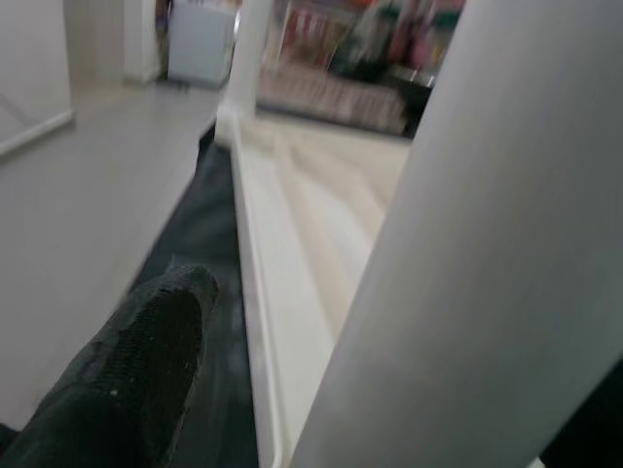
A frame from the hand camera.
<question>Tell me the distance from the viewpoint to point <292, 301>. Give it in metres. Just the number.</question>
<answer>0.230</answer>
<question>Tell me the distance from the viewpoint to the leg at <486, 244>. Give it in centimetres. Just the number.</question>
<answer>3.9</answer>
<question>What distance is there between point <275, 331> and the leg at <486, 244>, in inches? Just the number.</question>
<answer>6.9</answer>
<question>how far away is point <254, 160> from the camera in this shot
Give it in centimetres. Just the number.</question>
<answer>41.7</answer>
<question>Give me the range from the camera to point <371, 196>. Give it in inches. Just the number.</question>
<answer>16.1</answer>
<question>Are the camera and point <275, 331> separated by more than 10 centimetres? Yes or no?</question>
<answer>yes</answer>
